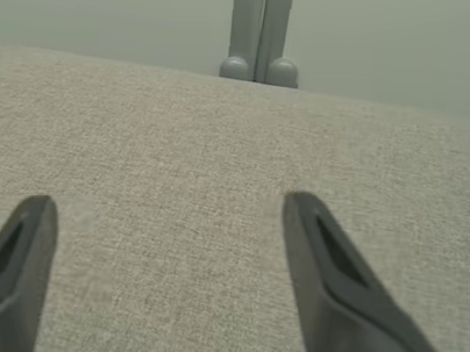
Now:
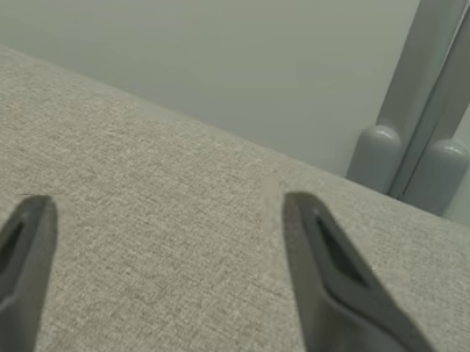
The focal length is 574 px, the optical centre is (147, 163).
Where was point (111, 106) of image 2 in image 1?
[48, 50]
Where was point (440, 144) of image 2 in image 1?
[275, 62]
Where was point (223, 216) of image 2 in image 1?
[131, 88]
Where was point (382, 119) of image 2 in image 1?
[232, 52]
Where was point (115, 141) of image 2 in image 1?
[58, 66]
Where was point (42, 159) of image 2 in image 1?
[19, 79]
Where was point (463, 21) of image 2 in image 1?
out of view
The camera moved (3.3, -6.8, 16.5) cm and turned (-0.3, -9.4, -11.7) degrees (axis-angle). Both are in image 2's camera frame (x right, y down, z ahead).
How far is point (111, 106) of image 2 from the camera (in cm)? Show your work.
Same point in image 1: (48, 50)
Lens distortion: small
Corrected for the turn = (48, 50) rotated by (0.3, 9.4, 11.7) degrees = (167, 40)
Disparity in y = 40 - 106 = -66 px
Pixels from centre = 40 - 163 = -123 px
Depth = (focal length * move down - pixels from centre * move ahead) / disparity = (574 * (-6.8) - (-123) * 16.5) / (-66) = (-3903.2 - (-2029.5)) / (-66) = -1873.7 / (-66) = 28.4 cm
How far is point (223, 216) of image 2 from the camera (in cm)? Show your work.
Same point in image 1: (131, 88)
Lens distortion: small
Corrected for the turn = (131, 88) rotated by (0.3, 9.4, 11.7) degrees = (241, 92)
Disparity in y = 92 - 216 = -124 px
Pixels from centre = 92 - 163 = -71 px
Depth = (focal length * move down - pixels from centre * move ahead) / disparity = (574 * (-6.8) - (-71) * 16.5) / (-124) = (-3903.2 - (-1171.5)) / (-124) = -2731.7 / (-124) = 22.0 cm
